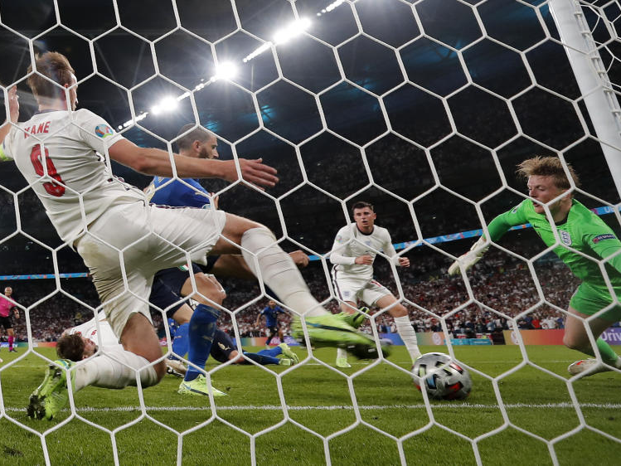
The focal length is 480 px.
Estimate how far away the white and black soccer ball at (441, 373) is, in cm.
228.5
